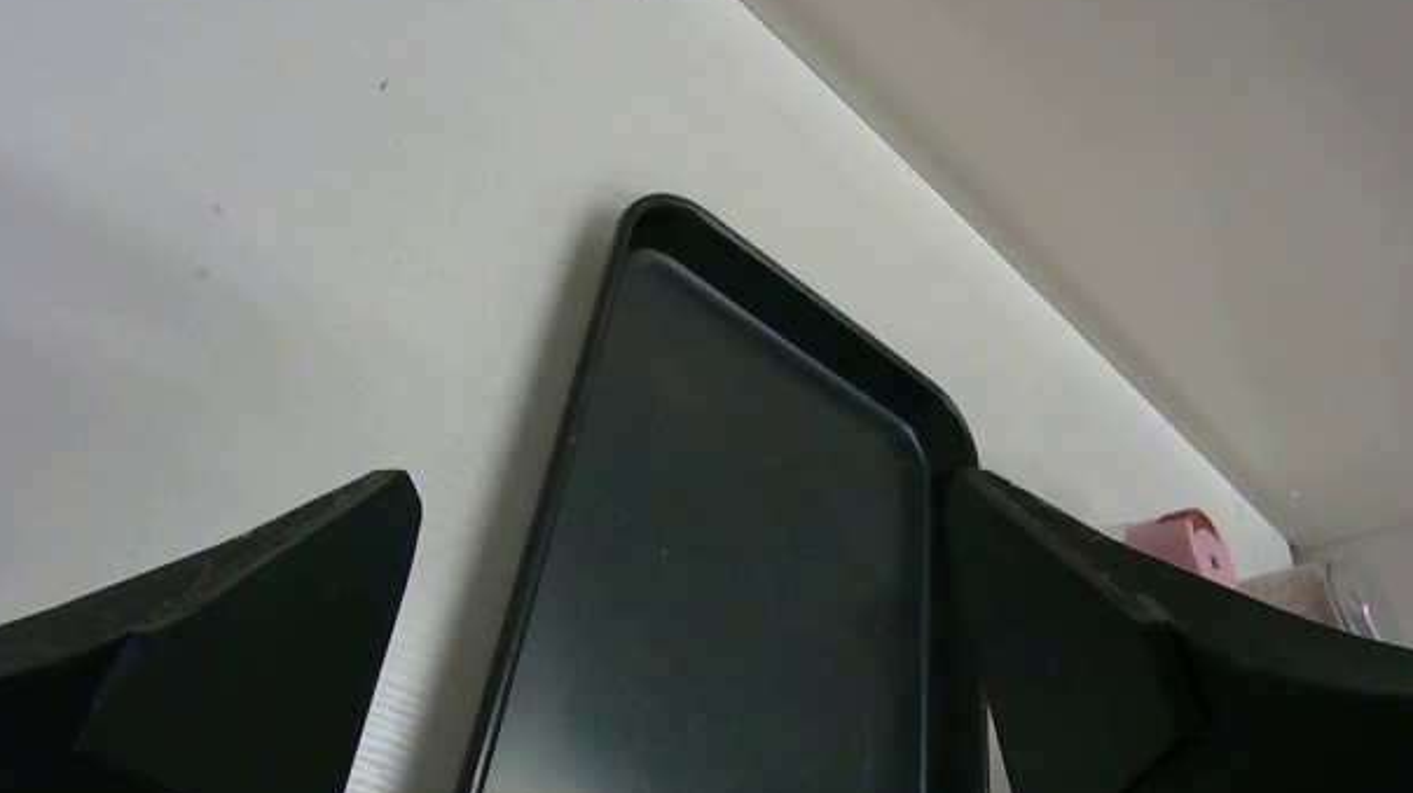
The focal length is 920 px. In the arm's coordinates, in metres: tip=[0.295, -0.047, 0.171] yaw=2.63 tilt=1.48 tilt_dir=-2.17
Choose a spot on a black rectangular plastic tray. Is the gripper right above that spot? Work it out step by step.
Black rectangular plastic tray: at (733, 721)
Going straight down, the gripper lands at: (306, 681)
Gap right in the image ≈ 0.157 m
Gap up in the image ≈ 0.012 m (as if seen from straight overhead; perspective puts the point's pixel below the landing spot)
Image right, in the arm's axes = (cos(yaw), sin(yaw)) = (cos(2.63), sin(2.63)) = (-0.872, 0.490)
Image up, in the arm's axes = (-sin(yaw), cos(yaw)) = (-0.490, -0.872)
Move = gap right × image right + gap up × image up = 0.157 × (-0.872, 0.490) + 0.012 × (-0.490, -0.872) = (-0.143, 0.066) m
New position = tip + move = (0.295, -0.047) + (-0.143, 0.066) = (0.152, 0.019) m
Length of the move = √((-0.143)² + 0.066²) = 0.157 m
Lined up (within 0.02 m)? 0.157 ≥ 0.02, so no
